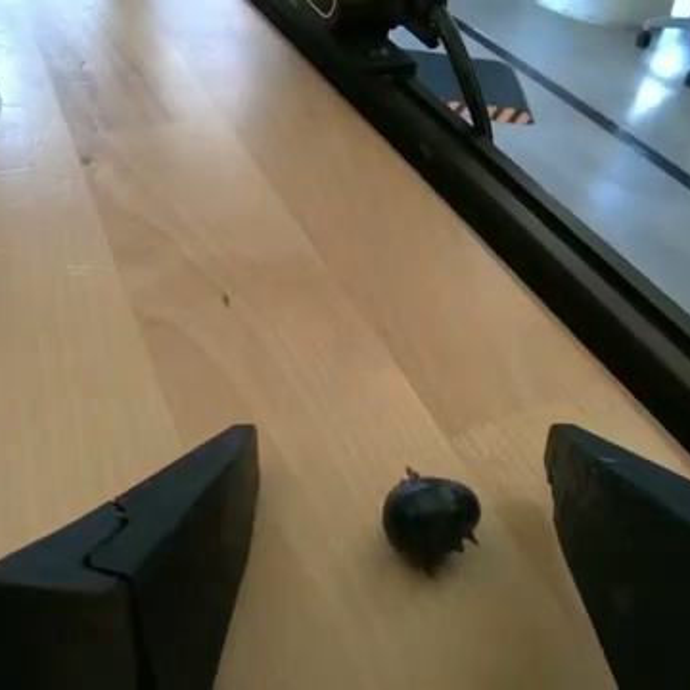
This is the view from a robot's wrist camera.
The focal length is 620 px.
Query: whats the distance gripper tips -> the dark berry near (432, 520)
Result: 0.015 meters
